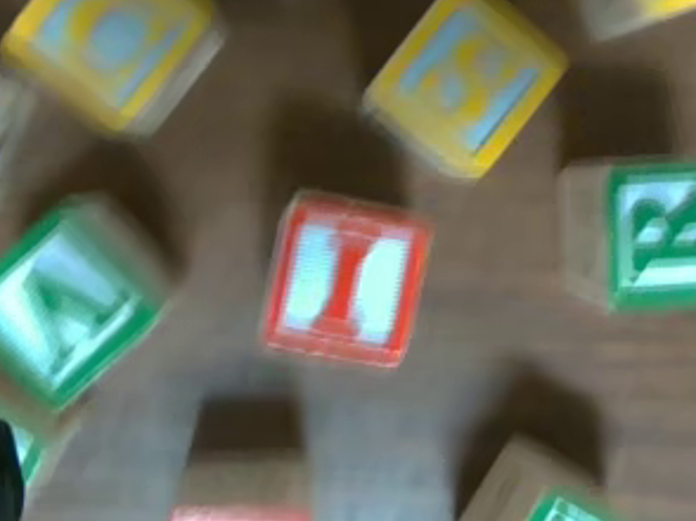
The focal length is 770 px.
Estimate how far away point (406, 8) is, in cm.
18.7
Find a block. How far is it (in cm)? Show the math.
Pixel: (460, 88)
Endpoints: (414, 147), (518, 15)
Apparent size = √((518 - 414)² + (147 - 15)²) = 168 px
True size ≈ 3.5 cm
Distance from the camera = focal length × true size / apparent size = 770 × 3.5 / 168 = 16.0 cm
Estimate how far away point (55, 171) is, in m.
0.18
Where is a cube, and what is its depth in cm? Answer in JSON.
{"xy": [117, 34], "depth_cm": 15.2}
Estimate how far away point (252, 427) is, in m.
0.19
